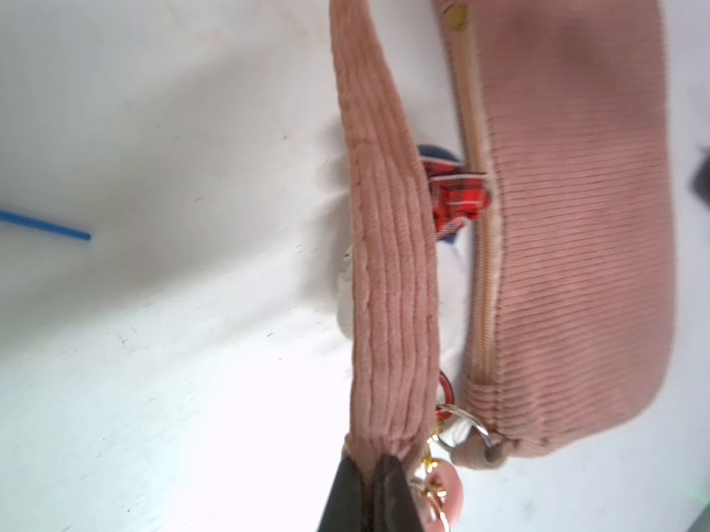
Guess how far the point at (50,232) is from the lens.
[a] 105mm
[b] 147mm
b
Guess how far the point at (586,317) is from the lens.
[a] 452mm
[b] 227mm
b
Guess how far the point at (356,221) is from the lens.
[a] 196mm
[b] 98mm
b
Guess how far the point at (666,453) is from the lens.
[a] 665mm
[b] 291mm
[c] 440mm
b
Guess how far the point at (239,0) is from the lens.
[a] 74mm
[b] 247mm
[c] 111mm
[d] 165mm
d
Guess how far the point at (696,118) is from the lens.
[a] 1294mm
[b] 285mm
[c] 782mm
[d] 472mm
b
Give me the direct distance from the point at (666,453) to the point at (356,221).
[a] 161mm
[b] 322mm
[c] 644mm
[d] 81mm
b
Please report the distance between the lens and the point at (294,312).
[a] 38mm
[b] 108mm
[c] 182mm
[d] 64mm
c
